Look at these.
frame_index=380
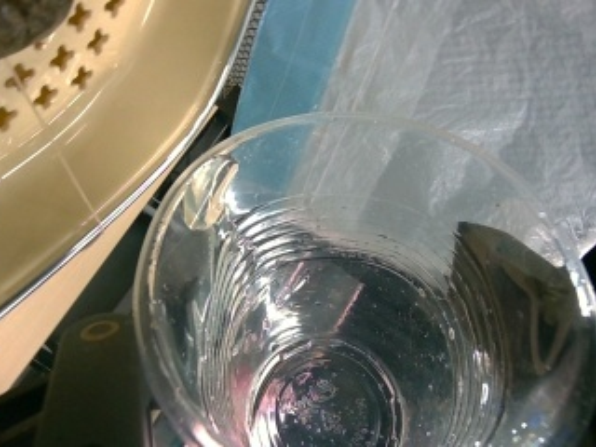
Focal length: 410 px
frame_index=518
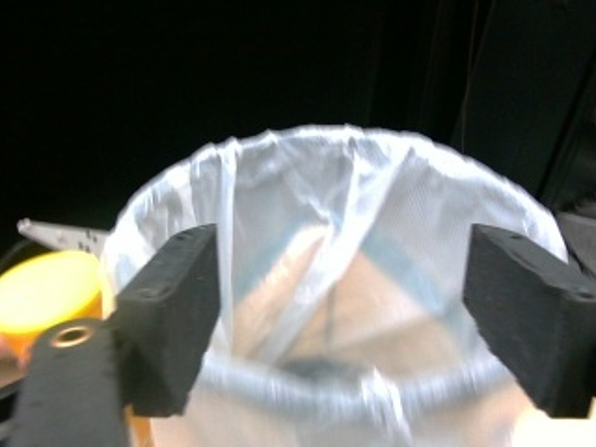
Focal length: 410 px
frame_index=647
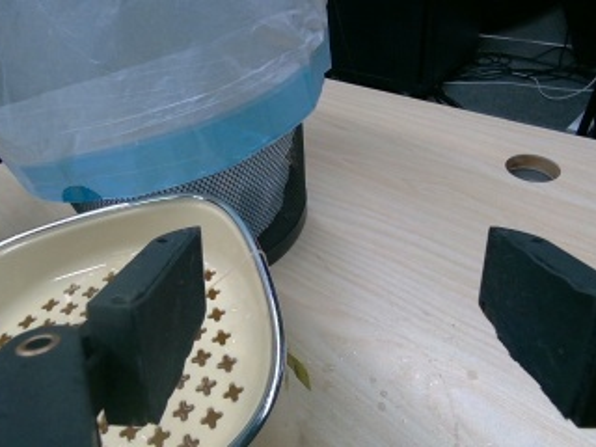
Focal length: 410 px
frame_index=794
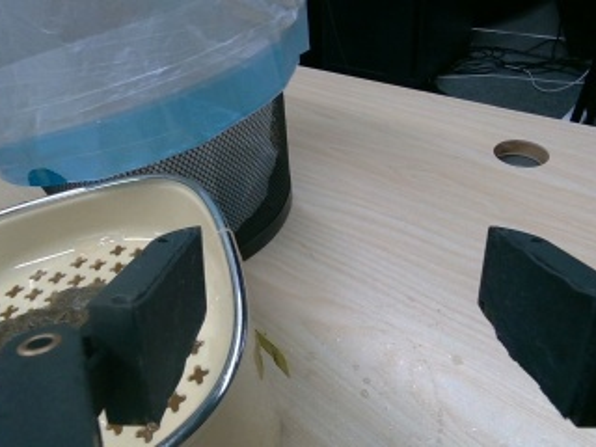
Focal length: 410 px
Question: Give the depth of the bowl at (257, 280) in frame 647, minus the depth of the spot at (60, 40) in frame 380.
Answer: 6.6 cm

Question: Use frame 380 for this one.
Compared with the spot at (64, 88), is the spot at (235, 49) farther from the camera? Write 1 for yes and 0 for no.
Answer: 1

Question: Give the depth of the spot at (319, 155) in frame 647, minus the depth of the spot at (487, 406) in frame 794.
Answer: 24.2 cm

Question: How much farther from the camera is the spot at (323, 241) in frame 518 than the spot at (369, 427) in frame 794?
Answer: 12.6 cm

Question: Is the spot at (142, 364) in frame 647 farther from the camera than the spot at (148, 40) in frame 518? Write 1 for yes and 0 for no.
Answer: 0

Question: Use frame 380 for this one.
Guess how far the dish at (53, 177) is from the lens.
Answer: 11.1 cm

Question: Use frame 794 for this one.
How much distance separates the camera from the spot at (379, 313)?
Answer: 27.5 cm

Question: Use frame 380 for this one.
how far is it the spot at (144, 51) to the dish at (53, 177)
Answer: 4.5 cm

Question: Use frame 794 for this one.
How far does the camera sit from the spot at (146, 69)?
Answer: 16.9 cm

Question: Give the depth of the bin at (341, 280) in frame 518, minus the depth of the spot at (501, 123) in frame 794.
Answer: -8.4 cm

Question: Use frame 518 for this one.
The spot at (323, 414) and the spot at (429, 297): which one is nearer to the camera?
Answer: the spot at (323, 414)

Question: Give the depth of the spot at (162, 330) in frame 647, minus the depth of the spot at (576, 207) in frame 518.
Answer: -181.4 cm

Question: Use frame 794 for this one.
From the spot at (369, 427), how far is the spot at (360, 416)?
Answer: 0.8 cm

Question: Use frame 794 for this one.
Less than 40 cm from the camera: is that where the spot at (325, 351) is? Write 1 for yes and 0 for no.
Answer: 1

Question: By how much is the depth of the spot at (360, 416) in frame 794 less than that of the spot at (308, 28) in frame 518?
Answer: 90.2 cm

